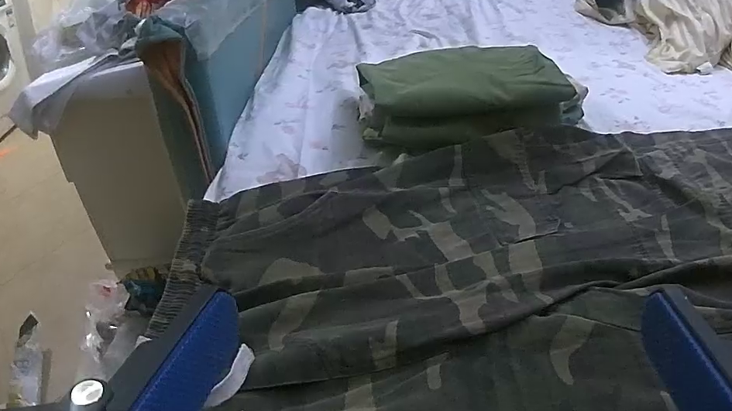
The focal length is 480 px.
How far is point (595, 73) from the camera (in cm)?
82.8
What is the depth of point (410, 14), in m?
1.297
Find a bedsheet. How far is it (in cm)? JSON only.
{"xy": [300, 122], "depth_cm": 64.7}
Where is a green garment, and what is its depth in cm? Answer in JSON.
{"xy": [450, 94], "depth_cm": 56.7}
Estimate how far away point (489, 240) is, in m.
0.460
